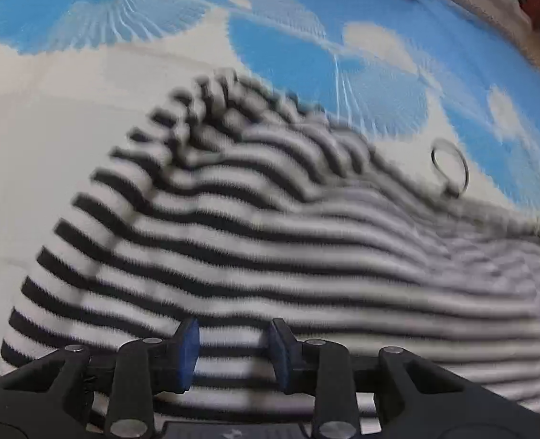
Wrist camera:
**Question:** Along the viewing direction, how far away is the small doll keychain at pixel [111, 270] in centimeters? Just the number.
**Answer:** Not in view.

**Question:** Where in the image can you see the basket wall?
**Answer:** Not in frame.

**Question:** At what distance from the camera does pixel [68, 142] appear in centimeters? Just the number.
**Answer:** 21.0

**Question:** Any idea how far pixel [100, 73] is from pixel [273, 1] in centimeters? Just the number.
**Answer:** 27.9

